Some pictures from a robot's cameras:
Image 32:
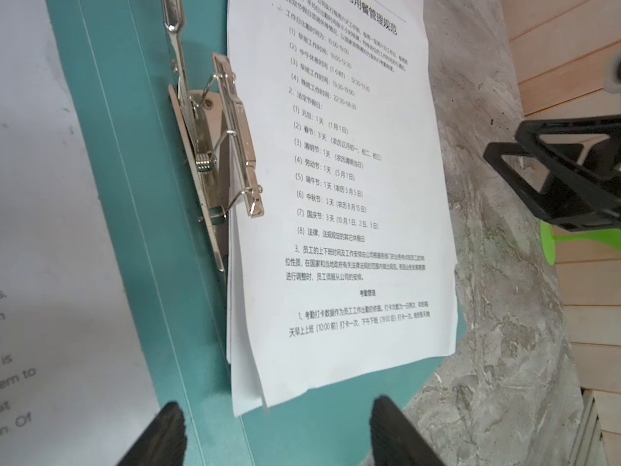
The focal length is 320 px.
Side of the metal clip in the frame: left.
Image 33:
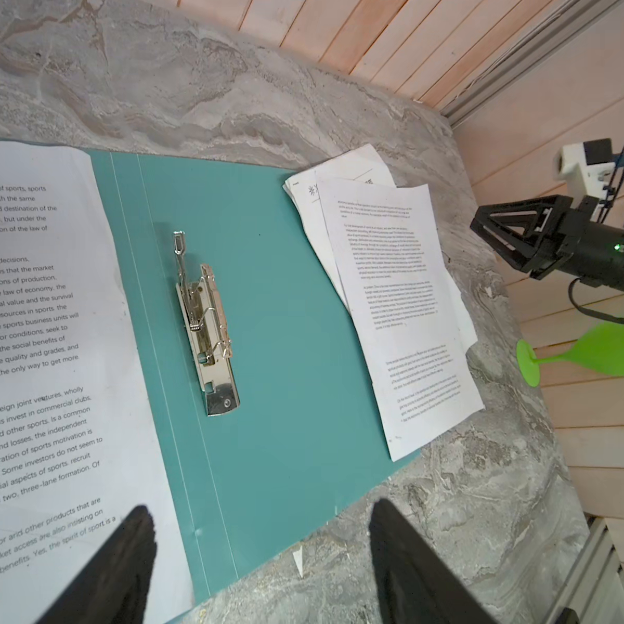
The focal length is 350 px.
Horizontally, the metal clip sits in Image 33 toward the left.
